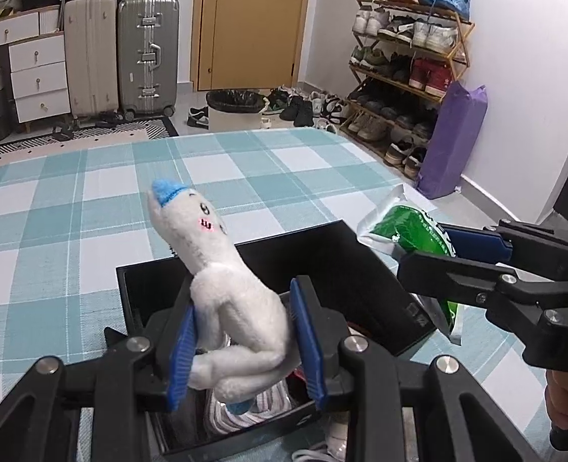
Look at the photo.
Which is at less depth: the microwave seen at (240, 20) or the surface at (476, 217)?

Not visible

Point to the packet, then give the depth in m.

(411, 232), 0.140 meters

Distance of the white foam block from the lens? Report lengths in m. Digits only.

White foam block not found

